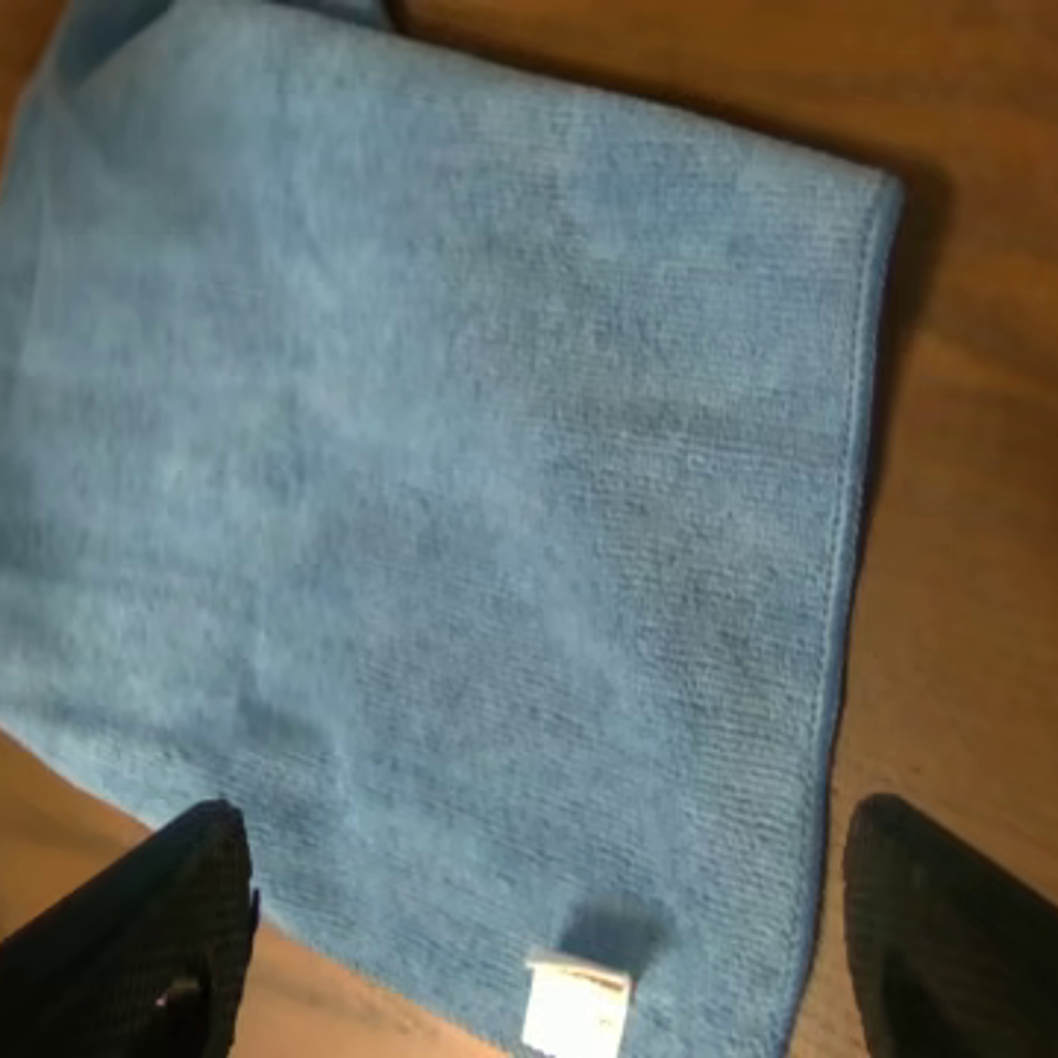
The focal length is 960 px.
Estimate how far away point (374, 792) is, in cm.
23.5
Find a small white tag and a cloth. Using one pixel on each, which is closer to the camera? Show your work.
Small white tag: pixel (580, 988), depth: about 20.8 cm
Cloth: pixel (362, 533), depth: about 24.2 cm
Comparison: 20.8 < 24.2
Closer to the camera: small white tag
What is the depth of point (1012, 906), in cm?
7.0
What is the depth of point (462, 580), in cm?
22.7
